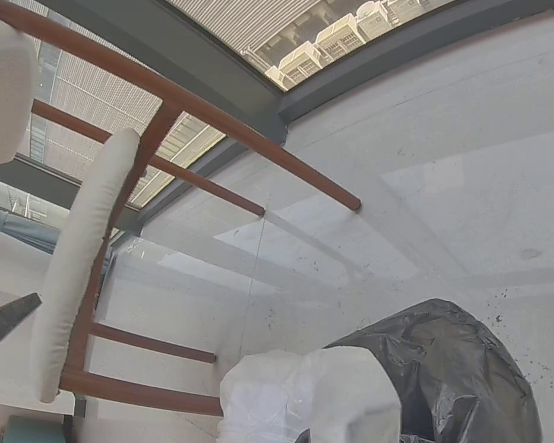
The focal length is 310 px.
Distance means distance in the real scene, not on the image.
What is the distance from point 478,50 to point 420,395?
69.9 centimetres

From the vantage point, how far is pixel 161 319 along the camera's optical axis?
117.9cm

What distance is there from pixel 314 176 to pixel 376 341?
0.381 m

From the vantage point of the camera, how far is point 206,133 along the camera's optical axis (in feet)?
4.173

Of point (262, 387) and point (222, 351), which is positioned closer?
point (262, 387)

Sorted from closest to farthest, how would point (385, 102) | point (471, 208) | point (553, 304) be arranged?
point (553, 304) < point (471, 208) < point (385, 102)

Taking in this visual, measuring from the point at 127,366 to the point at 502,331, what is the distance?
153.3cm

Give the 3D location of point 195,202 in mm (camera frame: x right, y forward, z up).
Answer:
(-357, 1362, 88)

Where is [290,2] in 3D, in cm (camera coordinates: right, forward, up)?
(1.1, 72.0, 55.8)

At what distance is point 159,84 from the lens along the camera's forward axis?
398mm

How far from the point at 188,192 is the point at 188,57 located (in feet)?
2.533

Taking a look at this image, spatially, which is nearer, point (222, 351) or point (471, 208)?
point (471, 208)

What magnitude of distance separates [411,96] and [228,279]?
672 mm

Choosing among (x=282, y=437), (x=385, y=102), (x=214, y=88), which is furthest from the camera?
(x=214, y=88)

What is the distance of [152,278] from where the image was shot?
57.15 inches

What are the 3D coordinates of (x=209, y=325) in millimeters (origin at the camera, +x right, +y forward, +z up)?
(-204, 869, -296)

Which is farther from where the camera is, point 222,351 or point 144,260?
point 144,260

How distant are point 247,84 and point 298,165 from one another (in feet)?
1.704

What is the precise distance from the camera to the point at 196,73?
0.804 metres

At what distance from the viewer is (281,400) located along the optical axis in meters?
0.083

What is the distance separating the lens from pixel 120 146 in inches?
15.14

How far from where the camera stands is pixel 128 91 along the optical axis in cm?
106.0

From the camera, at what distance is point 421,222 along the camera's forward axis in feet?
1.572
